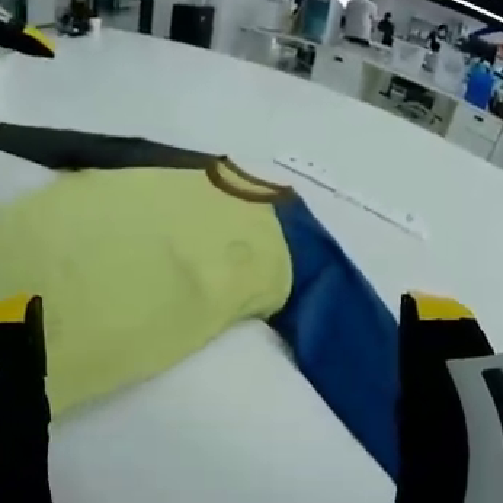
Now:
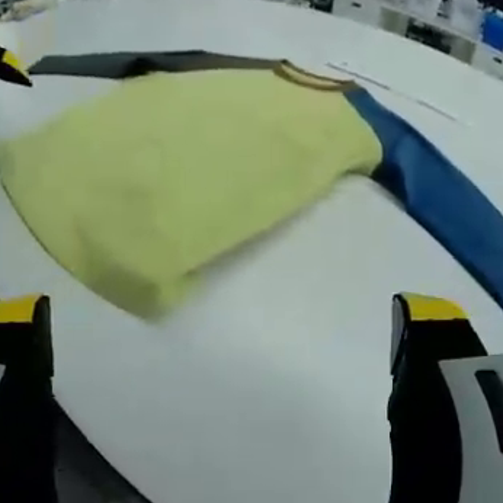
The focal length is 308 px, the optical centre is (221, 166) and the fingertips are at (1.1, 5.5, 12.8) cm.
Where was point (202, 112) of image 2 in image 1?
[116, 229]
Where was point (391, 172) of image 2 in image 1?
[292, 319]
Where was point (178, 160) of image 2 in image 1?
[78, 290]
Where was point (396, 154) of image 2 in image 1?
[305, 296]
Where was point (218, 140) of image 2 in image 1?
[121, 269]
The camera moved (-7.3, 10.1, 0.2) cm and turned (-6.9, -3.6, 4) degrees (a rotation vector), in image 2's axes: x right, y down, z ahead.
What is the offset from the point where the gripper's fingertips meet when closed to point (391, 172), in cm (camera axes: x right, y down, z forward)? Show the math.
Same point in image 1: (292, 319)
Lens distortion: too large to triangulate
Depth ≈ 26.2 cm
Right of the camera ≈ 16.3 cm
Down from the camera ≈ 0.6 cm
Offset = (right, down, depth) - fingertips = (16.3, 0.6, 26.2) - (1.1, 5.5, 12.8) = (15.2, -4.9, 13.4) cm
Would closing now pinch that exact spot? no
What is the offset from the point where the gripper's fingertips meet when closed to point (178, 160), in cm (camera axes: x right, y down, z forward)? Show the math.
Same point in image 1: (78, 290)
Lens distortion: too large to triangulate
Depth ≈ 27.7 cm
Right of the camera = (x - centre x) · depth / focal length = (178 - 221) · 27.7 / 308 = -3.9 cm
Down from the camera = (y - centre y) · depth / focal length = (160 - 166) · 27.7 / 308 = -0.5 cm
Offset = (right, down, depth) - fingertips = (-3.9, -0.5, 27.7) - (1.1, 5.5, 12.8) = (-5.0, -6.0, 14.9) cm
Would closing now pinch that exact spot? no
